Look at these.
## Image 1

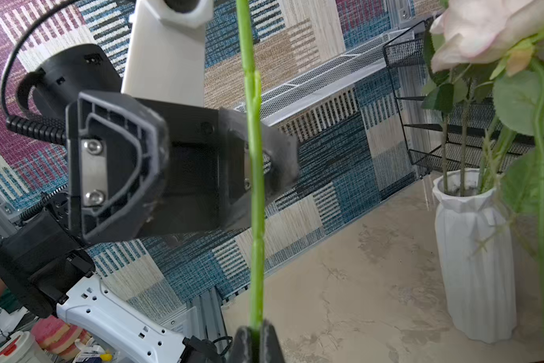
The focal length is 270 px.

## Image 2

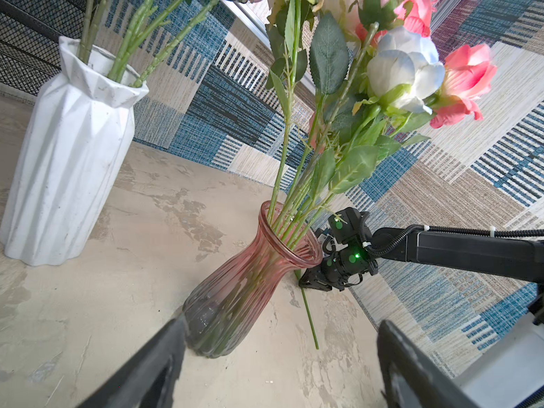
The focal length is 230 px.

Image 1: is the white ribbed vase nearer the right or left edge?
right
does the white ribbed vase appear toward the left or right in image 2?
left
